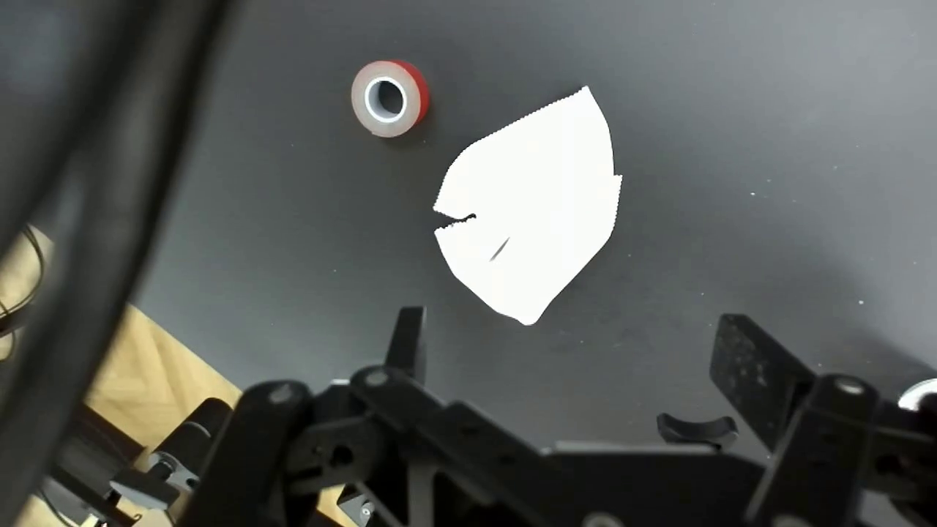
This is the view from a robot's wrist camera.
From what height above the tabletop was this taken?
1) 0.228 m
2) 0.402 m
2

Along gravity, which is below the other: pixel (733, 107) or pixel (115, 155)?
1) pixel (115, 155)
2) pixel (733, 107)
2

